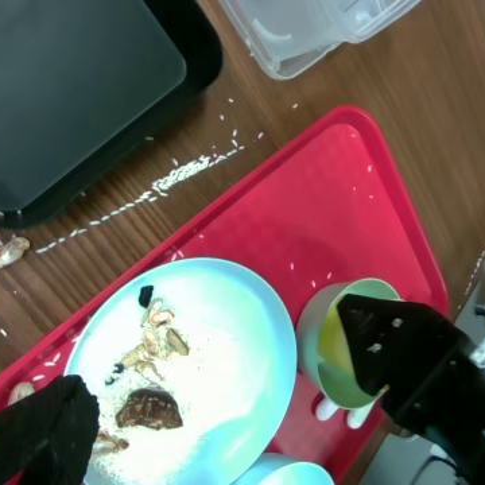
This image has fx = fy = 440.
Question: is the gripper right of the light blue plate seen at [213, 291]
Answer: yes

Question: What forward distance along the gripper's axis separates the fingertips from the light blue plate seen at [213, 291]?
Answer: 21.6 cm

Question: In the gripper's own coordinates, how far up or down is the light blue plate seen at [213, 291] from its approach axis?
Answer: down: 11.0 cm

